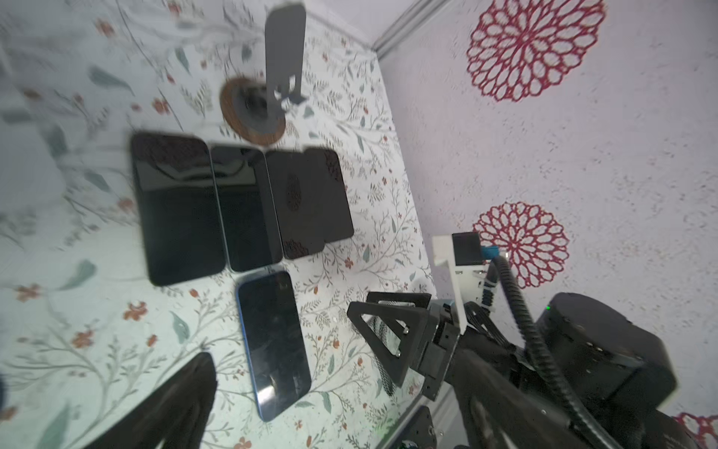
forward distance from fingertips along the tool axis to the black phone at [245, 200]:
0.23 m
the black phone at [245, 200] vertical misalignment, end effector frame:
0.03 m down
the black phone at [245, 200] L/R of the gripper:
left
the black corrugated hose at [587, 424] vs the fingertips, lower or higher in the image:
lower
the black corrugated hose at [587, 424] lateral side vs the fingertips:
right
